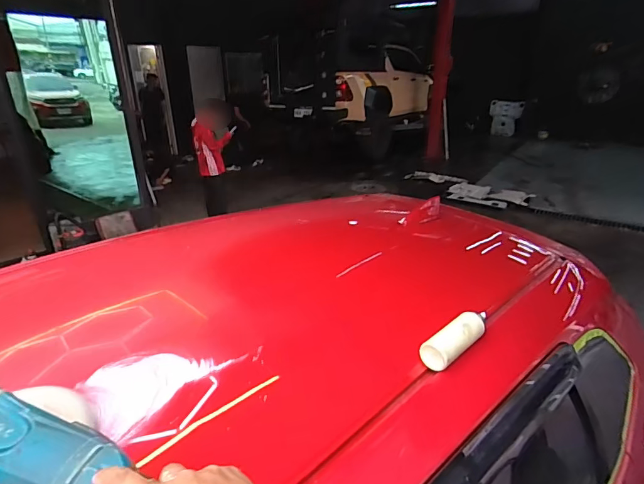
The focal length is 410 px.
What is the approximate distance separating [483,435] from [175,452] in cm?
46.3

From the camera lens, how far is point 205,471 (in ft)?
1.222

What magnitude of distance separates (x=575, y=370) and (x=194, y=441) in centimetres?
79.2

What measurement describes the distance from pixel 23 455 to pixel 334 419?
390 millimetres

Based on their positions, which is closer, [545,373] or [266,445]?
[266,445]

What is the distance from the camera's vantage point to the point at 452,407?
667 mm

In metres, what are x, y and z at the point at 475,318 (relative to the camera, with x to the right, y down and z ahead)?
(0.293, 0.146, 0.786)

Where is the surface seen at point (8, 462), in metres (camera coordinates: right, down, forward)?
(-0.313, 0.220, 0.411)

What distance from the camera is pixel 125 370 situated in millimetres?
690

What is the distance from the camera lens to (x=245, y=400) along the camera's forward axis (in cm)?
64.9

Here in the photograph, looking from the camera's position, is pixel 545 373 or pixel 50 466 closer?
pixel 50 466

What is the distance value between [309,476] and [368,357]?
32.3cm

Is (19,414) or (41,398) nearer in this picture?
(19,414)

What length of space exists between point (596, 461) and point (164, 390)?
0.941 meters

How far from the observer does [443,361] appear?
2.313ft

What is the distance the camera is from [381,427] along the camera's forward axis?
2.026ft

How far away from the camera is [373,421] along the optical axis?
2.072ft

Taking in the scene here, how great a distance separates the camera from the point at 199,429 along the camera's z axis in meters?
0.600

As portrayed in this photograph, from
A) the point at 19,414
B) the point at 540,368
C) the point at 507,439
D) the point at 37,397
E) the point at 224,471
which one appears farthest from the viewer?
the point at 540,368

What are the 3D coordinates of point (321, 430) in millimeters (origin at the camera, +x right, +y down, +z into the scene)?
(0, 280, 610)

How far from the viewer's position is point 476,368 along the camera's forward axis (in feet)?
2.402

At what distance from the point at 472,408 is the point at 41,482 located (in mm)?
589

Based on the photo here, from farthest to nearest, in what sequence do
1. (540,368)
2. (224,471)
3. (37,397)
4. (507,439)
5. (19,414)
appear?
1. (540,368)
2. (507,439)
3. (37,397)
4. (19,414)
5. (224,471)
